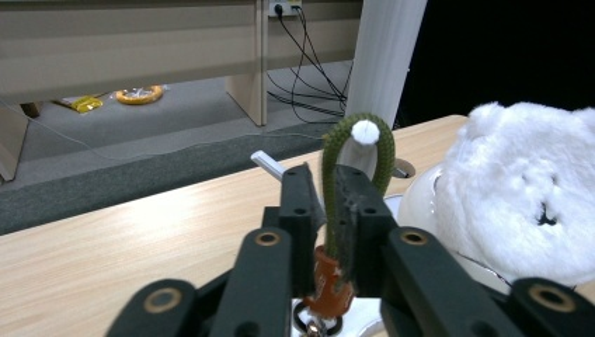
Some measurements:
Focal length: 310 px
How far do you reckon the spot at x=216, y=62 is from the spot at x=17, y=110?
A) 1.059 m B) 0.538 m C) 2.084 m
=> A
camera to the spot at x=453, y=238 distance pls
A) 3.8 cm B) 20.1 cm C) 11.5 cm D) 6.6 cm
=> B
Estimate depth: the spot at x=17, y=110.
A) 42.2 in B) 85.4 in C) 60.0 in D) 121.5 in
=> C
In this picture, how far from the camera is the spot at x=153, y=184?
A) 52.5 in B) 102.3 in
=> A
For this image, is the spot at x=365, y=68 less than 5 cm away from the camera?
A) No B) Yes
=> A
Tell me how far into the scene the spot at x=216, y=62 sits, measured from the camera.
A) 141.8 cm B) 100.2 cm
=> A
